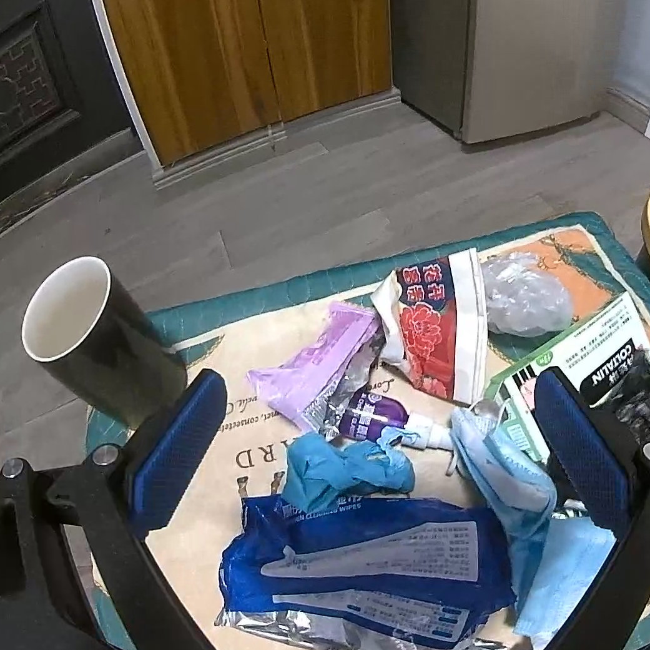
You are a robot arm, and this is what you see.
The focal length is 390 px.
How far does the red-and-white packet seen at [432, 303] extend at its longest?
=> around 3.6 inches
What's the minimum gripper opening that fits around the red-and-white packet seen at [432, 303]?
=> around 2.5 inches
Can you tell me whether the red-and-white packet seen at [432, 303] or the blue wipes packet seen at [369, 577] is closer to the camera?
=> the blue wipes packet
